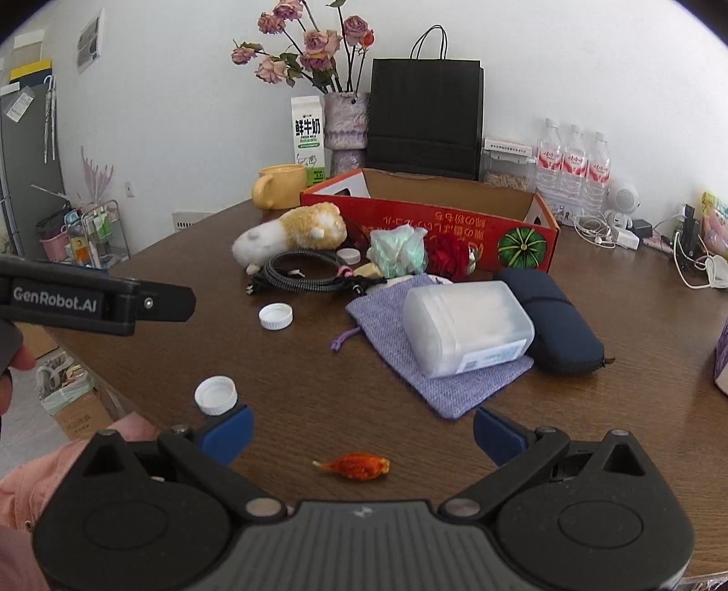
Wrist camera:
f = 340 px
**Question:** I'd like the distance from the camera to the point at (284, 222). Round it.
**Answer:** It's roughly 0.38 metres from the lens.

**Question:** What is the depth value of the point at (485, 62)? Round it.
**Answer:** About 0.57 metres.

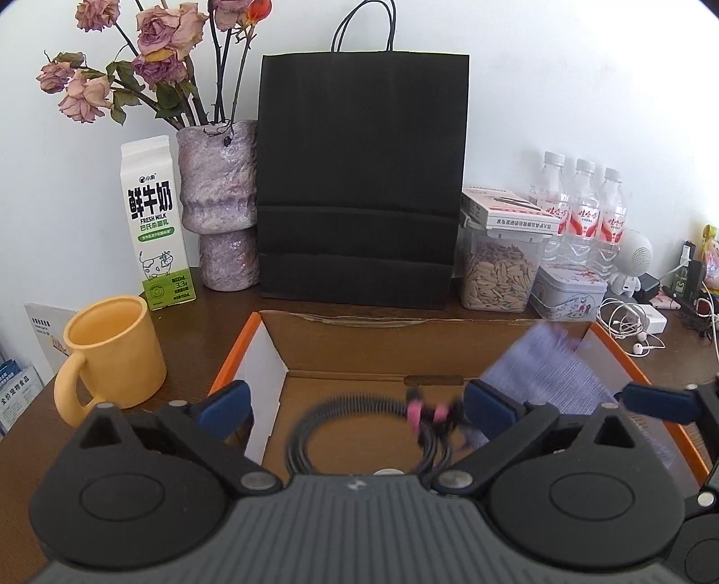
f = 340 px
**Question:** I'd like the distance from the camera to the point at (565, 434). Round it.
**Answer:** It's roughly 0.08 metres from the lens.

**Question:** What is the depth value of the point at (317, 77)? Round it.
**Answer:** About 0.33 metres.

